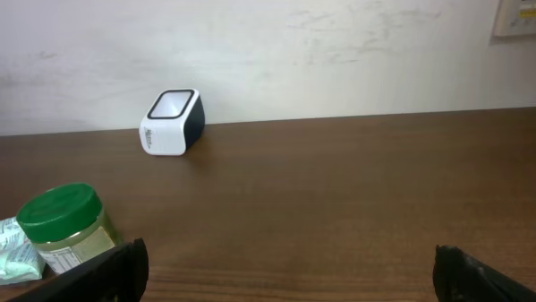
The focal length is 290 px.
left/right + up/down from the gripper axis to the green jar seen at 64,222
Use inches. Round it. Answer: To center the green jar seen at 64,222 on the tool axis, the gripper moves 8 in to the left and 4 in down.
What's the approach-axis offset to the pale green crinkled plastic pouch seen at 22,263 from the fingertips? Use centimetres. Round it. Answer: I'd say 14 cm.
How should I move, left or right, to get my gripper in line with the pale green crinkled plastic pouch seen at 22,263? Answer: Confirmed: left.
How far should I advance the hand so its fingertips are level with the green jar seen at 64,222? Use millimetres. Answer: The green jar seen at 64,222 is 143 mm ahead.
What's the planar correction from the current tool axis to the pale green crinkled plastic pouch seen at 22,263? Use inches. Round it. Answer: It's 10 in to the left and 6 in down in the gripper's frame.
